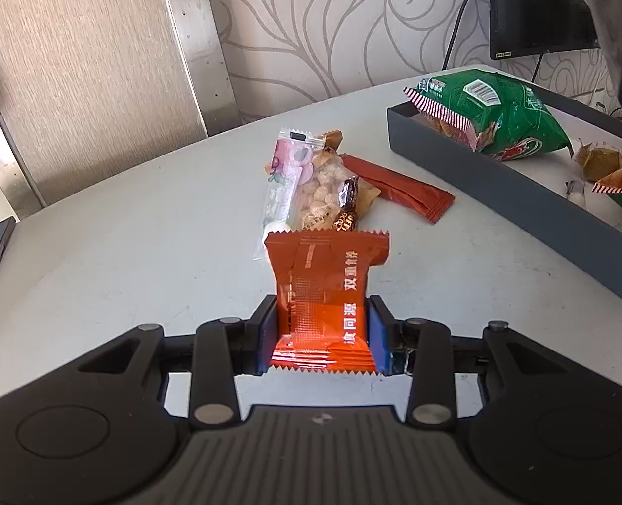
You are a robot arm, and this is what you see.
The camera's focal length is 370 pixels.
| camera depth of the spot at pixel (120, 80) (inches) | 15.8 |
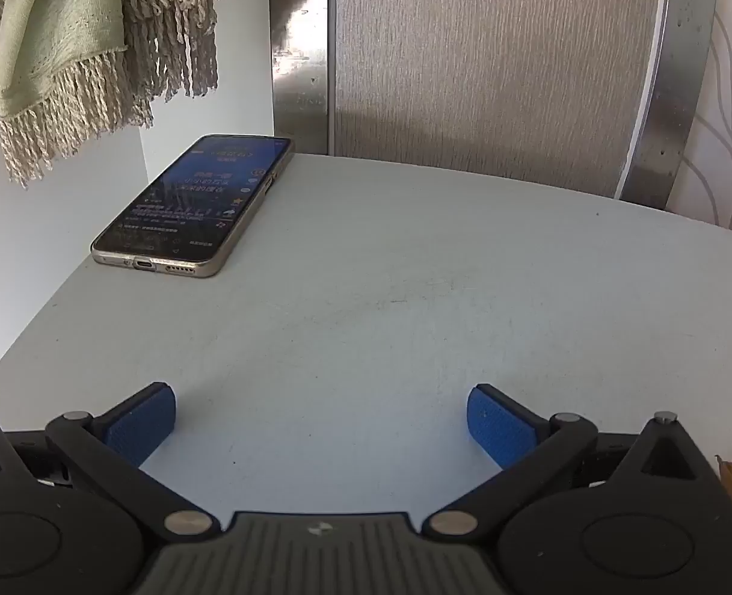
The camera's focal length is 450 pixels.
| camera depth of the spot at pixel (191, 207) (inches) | 9.6 |
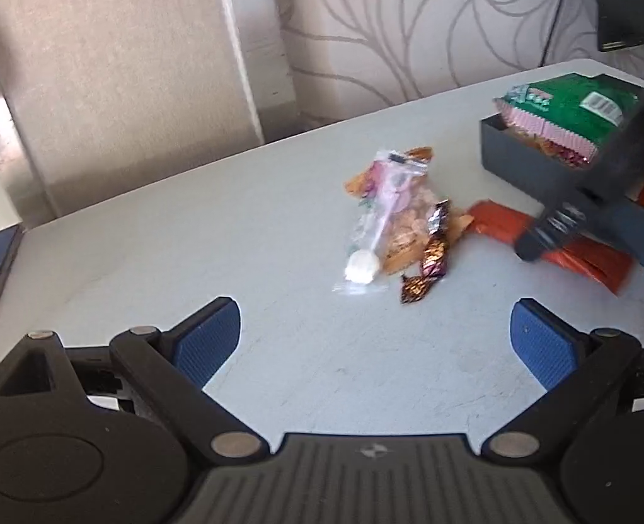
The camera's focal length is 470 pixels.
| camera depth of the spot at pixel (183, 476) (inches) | 2.3 |
